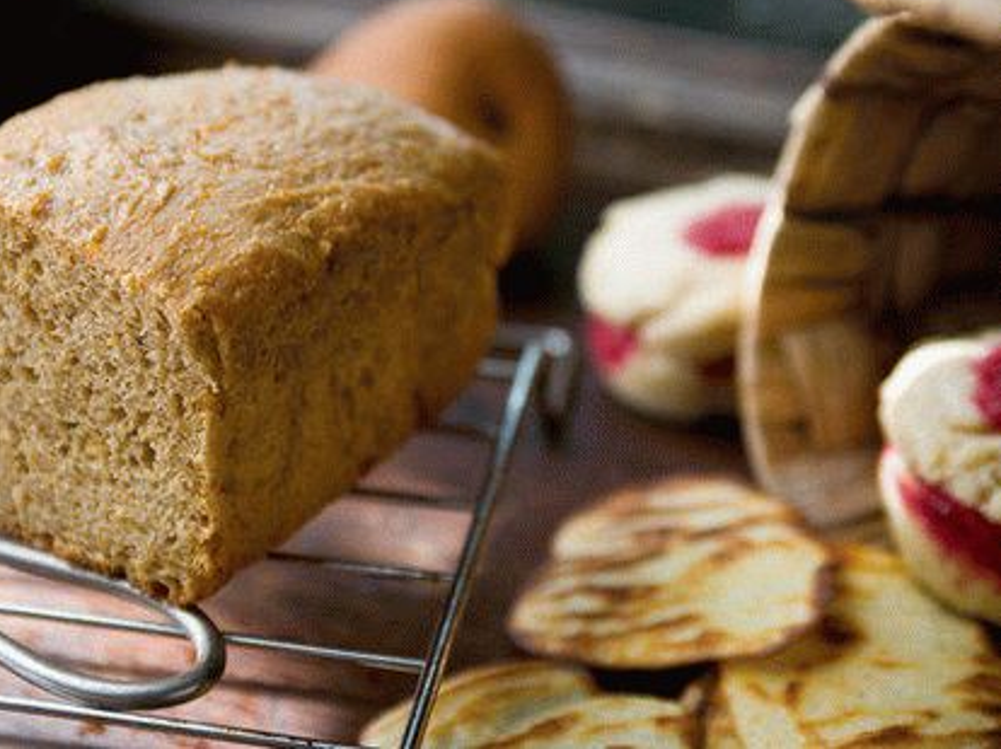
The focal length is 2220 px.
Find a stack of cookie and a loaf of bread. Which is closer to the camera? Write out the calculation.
Stack of cookie: pixel (670, 293), depth ~ 65.9 cm
Loaf of bread: pixel (177, 310), depth ~ 50.2 cm
Depths: 50.2 < 65.9
Answer: loaf of bread
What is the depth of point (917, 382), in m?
0.569
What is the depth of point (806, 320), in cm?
62.2
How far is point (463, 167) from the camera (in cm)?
58.6
